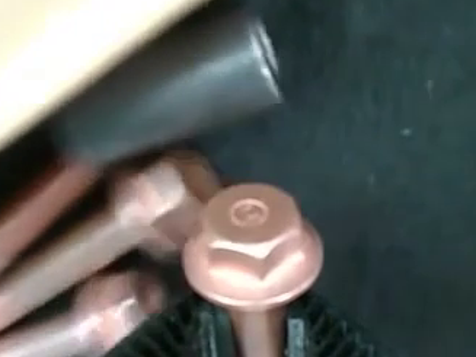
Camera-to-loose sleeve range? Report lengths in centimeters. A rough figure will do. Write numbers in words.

Twelve centimetres

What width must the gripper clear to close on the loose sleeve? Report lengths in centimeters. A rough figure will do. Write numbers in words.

Two centimetres

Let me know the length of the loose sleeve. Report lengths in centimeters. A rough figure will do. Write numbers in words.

Four centimetres

